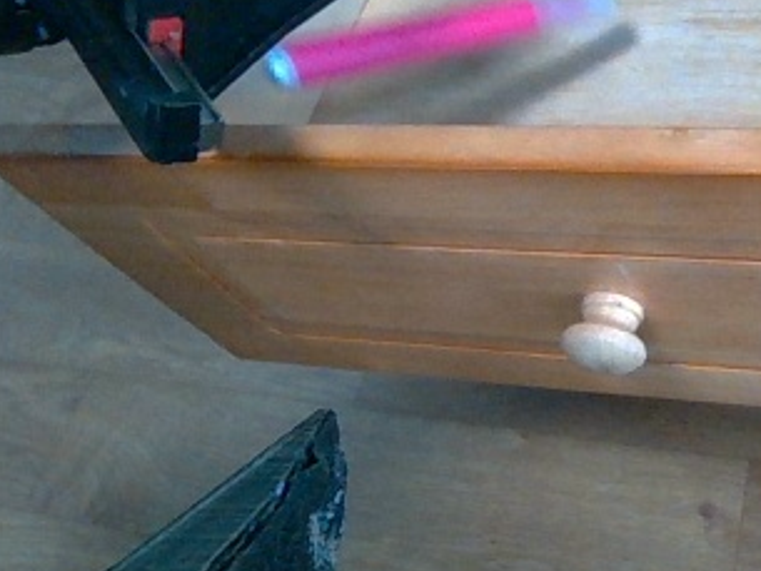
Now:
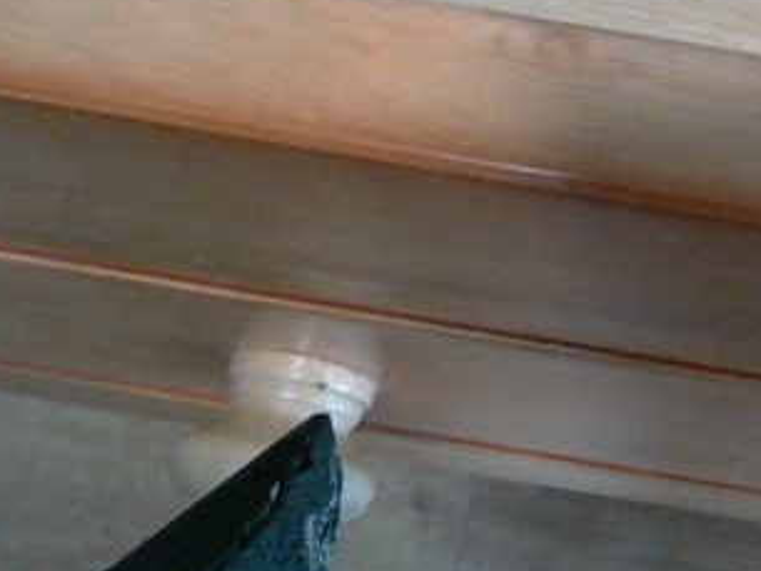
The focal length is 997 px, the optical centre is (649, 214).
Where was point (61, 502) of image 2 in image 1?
[462, 523]
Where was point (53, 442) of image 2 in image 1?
[454, 483]
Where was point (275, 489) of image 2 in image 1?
on the gripper
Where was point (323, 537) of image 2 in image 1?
on the gripper
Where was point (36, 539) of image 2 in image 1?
[448, 548]
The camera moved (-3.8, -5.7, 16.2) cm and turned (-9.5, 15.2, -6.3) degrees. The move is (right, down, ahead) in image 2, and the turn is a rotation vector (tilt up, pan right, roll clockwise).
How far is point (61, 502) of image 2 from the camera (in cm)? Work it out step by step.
In image 1: (462, 523)
Lens distortion: too large to triangulate
Depth ≈ 43.7 cm
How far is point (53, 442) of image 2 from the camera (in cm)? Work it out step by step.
In image 1: (454, 483)
Lens distortion: small
With the camera's turn undone = (454, 483) rotated by (9.5, -15.2, 6.3) degrees = (146, 289)
Disparity in y = 289 - 442 = -153 px
Pixels from centre = 289 - 214 = 75 px
Depth = (focal length × move down - pixels from centre × move ahead) / disparity = (997 × (-5.7) - 75 × 16.2) / (-153) = (-5682.9 - 1215) / (-153) = -6897.9 / (-153) = 45.1 cm
